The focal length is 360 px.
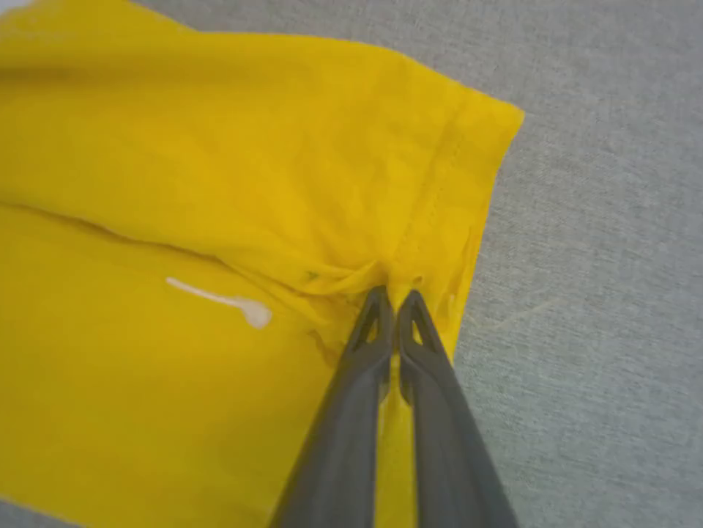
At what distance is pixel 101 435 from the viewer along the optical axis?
0.348ft

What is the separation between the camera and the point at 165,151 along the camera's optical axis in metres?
0.11

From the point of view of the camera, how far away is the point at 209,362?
0.358 feet

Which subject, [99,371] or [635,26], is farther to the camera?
[635,26]

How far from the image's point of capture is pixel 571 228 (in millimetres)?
115

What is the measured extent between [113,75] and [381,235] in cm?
9.4

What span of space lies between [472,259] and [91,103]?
12.5 centimetres

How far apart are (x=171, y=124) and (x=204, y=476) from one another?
4.08 inches

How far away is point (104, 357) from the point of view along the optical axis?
0.357ft

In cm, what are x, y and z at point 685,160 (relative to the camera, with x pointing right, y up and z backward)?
(12.4, 3.8, -12.2)

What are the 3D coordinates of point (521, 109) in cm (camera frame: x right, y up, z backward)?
(5.9, 5.4, -12.1)

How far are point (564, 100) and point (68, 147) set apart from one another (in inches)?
6.36

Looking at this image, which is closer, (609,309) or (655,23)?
(609,309)

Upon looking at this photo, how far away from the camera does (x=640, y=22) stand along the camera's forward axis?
13.3cm

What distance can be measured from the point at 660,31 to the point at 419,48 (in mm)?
104

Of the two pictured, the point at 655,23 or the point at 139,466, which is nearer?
the point at 139,466

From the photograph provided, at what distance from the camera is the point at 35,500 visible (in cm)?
10.5

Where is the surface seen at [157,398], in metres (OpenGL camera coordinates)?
(-0.055, -0.039, -0.108)

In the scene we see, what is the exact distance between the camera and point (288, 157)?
0.11m

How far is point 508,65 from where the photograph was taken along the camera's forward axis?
0.12 m

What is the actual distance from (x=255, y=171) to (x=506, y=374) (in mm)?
99
